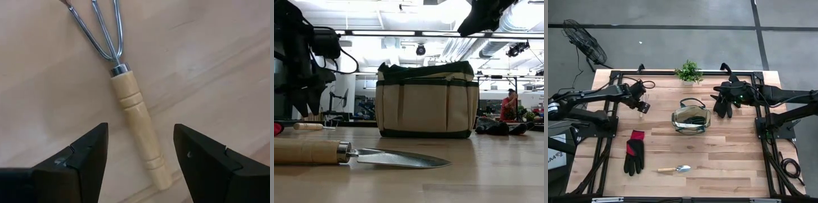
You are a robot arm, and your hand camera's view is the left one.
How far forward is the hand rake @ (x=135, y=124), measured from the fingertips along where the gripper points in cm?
3.0 centimetres
